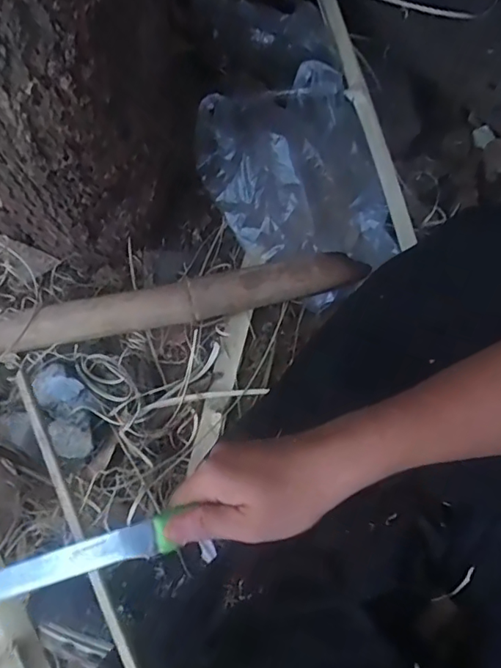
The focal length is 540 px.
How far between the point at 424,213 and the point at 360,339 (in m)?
0.268

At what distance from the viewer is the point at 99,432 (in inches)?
22.30

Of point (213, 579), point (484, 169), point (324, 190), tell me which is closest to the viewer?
point (213, 579)

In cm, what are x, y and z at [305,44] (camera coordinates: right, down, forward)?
(6.5, -34.1, 63.7)

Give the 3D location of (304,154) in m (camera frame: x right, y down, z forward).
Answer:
(0.059, -0.195, 0.586)

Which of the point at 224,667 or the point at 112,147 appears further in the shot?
the point at 112,147

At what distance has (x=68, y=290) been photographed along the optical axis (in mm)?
589

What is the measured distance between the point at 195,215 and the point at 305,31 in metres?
0.246

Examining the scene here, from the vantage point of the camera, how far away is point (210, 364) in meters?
0.584

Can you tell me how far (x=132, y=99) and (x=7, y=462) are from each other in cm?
36.1

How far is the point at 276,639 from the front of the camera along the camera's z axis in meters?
0.363

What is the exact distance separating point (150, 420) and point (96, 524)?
11.4cm

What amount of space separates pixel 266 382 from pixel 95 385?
0.183 meters

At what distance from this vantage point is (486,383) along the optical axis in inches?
13.19

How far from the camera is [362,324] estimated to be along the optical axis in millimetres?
437

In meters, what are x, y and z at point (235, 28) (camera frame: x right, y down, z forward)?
(-0.018, -0.370, 0.658)

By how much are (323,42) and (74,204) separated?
1.131 ft

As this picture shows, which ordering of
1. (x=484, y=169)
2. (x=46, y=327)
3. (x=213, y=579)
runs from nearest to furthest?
1. (x=213, y=579)
2. (x=46, y=327)
3. (x=484, y=169)

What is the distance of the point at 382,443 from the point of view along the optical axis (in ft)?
1.107

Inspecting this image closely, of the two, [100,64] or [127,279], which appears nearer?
[100,64]

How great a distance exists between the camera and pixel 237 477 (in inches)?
13.47

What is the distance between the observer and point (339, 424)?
1.162 ft

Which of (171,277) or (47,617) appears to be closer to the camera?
(47,617)
